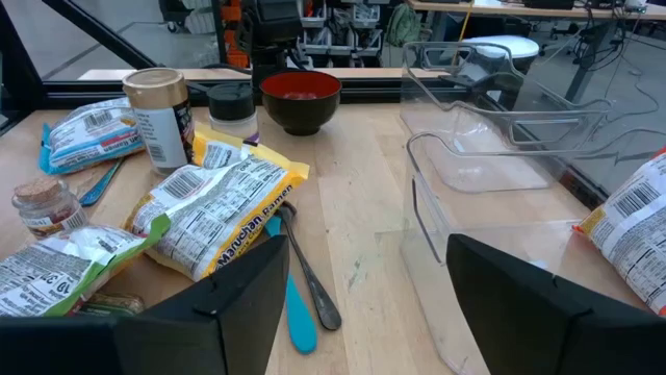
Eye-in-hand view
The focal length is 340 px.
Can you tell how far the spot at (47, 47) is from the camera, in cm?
approximately 298.6 cm
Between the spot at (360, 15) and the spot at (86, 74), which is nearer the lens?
the spot at (86, 74)
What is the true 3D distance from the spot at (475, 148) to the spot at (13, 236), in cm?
approximately 47.0 cm
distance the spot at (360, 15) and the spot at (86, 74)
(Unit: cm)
approximately 167.5 cm
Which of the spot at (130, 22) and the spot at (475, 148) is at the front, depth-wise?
the spot at (475, 148)
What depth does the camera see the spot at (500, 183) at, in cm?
approximately 40.3 cm
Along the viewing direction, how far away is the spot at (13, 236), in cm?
approximately 31.4 cm
